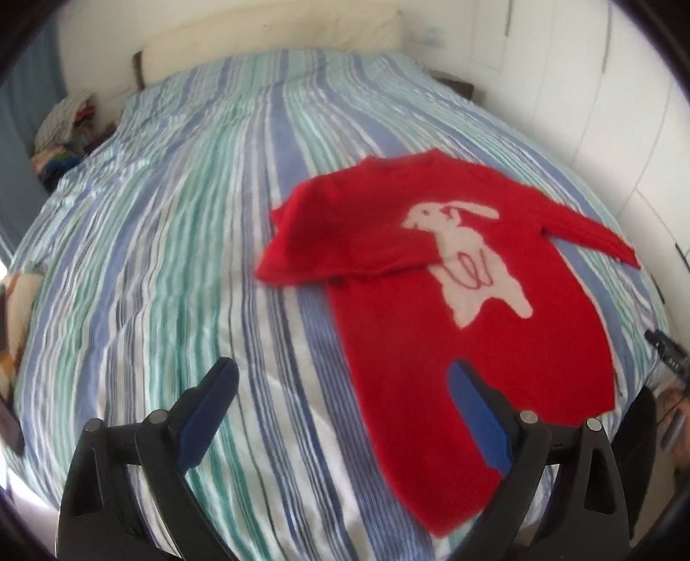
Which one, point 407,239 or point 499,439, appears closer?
point 499,439

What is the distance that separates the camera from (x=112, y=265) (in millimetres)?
298

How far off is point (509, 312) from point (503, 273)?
0.057 meters

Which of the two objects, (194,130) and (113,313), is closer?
(113,313)

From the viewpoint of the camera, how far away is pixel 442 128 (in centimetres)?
51.9

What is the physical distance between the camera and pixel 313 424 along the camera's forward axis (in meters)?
0.195

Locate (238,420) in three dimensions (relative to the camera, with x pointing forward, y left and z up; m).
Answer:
(0.193, 0.087, -0.114)

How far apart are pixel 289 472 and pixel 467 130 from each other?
732mm

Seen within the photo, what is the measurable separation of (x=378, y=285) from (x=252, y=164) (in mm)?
331

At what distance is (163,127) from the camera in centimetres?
69.7

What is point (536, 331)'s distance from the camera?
23.0 centimetres

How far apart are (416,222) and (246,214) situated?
230 millimetres

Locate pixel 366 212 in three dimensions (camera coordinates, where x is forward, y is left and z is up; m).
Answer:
(0.336, -0.033, 0.094)

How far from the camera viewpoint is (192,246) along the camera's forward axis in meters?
0.310

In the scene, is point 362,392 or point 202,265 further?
point 202,265

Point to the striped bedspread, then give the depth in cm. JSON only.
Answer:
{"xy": [173, 259], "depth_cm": 29.8}

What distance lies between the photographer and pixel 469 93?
126.4cm

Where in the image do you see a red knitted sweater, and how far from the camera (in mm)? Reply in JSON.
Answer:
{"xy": [453, 302], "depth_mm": 258}

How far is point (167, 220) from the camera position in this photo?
1.127 ft
